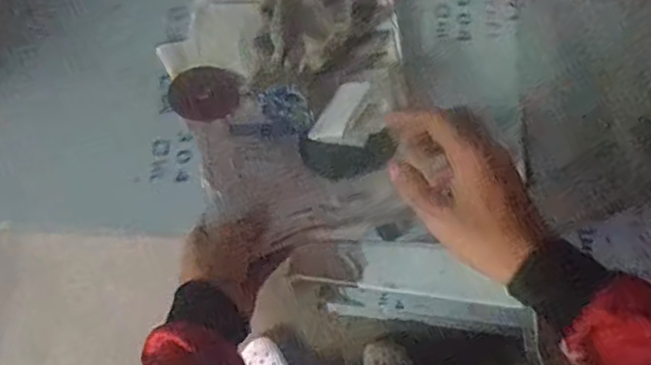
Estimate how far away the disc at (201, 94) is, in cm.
62.3
